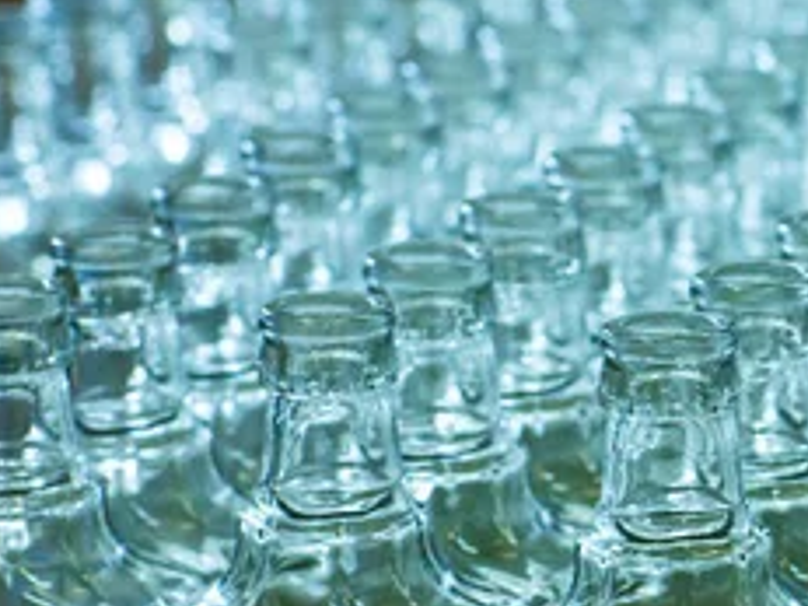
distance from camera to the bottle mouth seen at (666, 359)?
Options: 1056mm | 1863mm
1056mm
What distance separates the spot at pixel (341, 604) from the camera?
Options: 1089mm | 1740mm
1089mm
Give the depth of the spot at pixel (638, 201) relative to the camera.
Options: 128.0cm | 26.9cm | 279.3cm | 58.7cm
128.0cm
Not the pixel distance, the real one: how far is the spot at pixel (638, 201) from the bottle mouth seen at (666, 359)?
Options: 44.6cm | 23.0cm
23.0cm
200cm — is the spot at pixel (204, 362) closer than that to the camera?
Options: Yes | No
Yes
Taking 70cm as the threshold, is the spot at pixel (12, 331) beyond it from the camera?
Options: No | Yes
Yes
